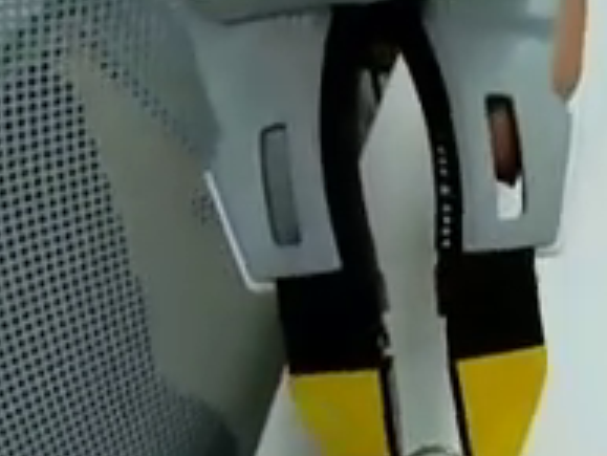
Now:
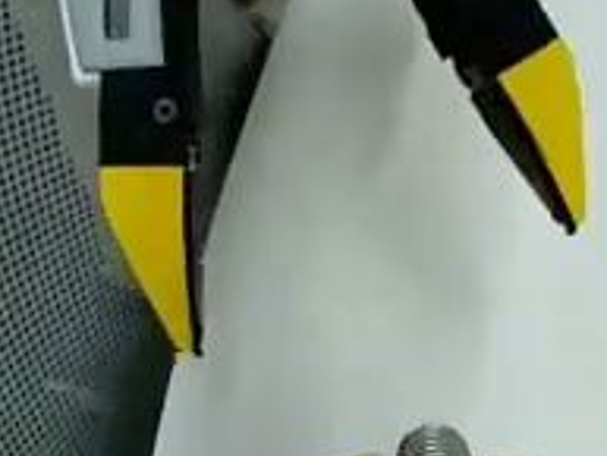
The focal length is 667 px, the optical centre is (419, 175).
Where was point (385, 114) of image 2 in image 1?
hidden
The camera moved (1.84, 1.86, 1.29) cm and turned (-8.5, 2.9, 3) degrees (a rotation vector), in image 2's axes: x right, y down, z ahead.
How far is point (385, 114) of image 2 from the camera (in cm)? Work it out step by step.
Match in image 1: hidden, so can't triangulate
Depth ≈ 28.1 cm
